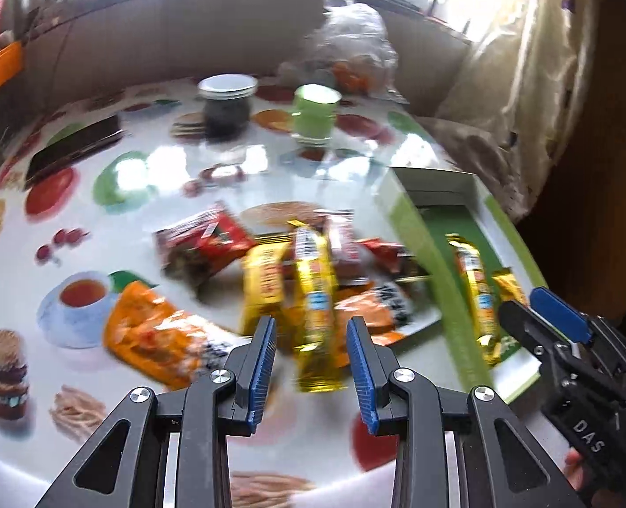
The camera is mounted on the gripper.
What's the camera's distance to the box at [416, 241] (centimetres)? 22.7 cm
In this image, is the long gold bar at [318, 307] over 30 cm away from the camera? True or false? false
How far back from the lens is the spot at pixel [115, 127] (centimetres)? 26.7 cm
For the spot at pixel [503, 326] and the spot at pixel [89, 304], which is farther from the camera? the spot at pixel [89, 304]
